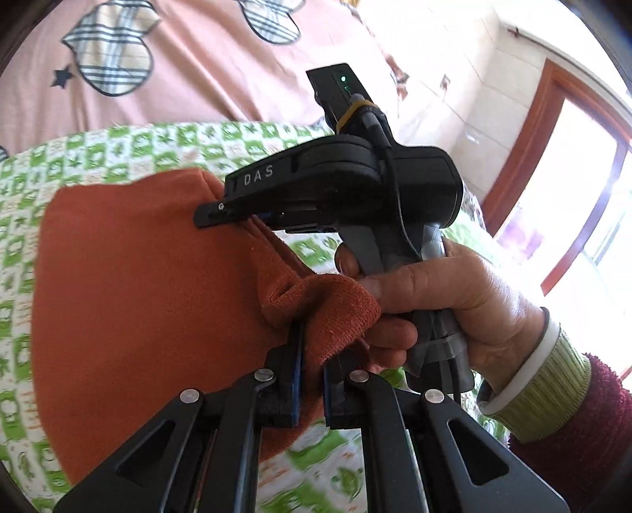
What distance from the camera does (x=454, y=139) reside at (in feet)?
4.577

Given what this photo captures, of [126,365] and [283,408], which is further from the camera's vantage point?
[126,365]

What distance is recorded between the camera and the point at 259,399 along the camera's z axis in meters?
0.066

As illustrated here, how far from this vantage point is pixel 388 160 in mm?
101

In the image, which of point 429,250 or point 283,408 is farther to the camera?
point 429,250

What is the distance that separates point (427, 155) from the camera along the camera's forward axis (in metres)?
0.099

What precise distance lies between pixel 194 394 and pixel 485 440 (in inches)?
3.51

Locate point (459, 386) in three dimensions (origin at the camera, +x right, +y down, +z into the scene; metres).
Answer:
(0.085, 0.068, 0.107)

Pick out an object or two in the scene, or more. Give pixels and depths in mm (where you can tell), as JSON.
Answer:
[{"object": "wood-framed window", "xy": [568, 189]}, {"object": "green-and-white checked bedspread", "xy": [118, 146], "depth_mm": 258}, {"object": "small rust-orange knit sweater", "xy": [142, 300]}]

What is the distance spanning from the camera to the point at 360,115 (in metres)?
0.110

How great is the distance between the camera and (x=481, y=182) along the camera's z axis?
4.673ft

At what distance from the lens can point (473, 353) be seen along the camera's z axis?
11.3cm

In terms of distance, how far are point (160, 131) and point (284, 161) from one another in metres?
0.352

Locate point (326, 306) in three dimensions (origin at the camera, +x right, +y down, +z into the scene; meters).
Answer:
(0.006, 0.016, 0.097)

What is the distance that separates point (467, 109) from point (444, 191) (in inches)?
74.51

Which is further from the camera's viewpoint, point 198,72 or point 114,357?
point 198,72

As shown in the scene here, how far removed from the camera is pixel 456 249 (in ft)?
0.390

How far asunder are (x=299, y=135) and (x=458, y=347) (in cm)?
48.7
